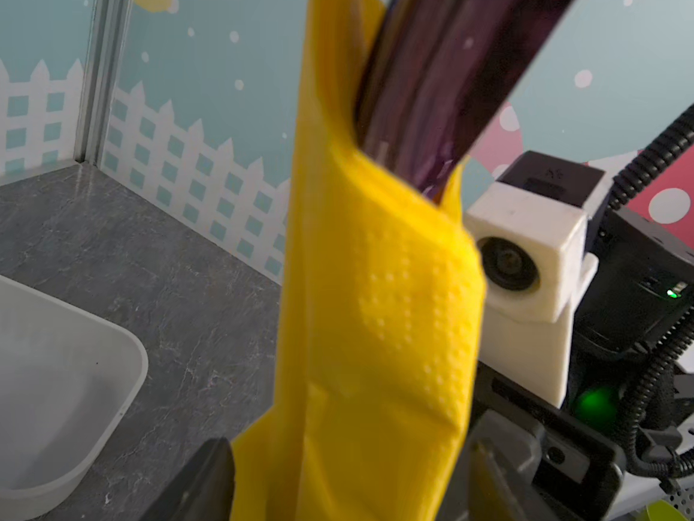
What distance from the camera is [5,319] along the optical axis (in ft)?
1.376

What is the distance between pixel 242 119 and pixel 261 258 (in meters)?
0.235

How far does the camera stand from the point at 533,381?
6.16 inches

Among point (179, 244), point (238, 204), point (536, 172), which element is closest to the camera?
point (536, 172)

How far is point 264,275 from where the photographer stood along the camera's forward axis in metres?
0.698

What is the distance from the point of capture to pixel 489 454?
0.088 metres

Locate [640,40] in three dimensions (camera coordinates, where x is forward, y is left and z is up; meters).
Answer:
(0.470, -0.355, 0.249)

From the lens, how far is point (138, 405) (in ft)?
1.458

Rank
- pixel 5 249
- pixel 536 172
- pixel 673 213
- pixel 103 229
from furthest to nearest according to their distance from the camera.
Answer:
pixel 103 229 → pixel 673 213 → pixel 5 249 → pixel 536 172

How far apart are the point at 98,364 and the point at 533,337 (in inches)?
17.68

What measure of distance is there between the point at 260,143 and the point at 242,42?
14.4 centimetres

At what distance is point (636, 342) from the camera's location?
0.621 feet

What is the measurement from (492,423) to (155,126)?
2.378 ft

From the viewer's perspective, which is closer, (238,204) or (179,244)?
(179,244)

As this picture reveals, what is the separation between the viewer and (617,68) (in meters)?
0.486

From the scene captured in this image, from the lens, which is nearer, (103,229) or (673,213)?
(673,213)

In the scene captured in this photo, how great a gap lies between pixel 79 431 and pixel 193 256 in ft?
0.982

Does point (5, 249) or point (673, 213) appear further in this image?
point (673, 213)

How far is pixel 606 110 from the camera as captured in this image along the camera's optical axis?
0.507 m

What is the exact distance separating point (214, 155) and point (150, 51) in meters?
0.181

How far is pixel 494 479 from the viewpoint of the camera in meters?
0.081

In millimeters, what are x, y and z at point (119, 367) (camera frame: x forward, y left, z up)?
(429, 239, -103)

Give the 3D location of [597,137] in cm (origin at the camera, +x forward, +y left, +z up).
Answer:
(52.3, -33.2, 15.3)
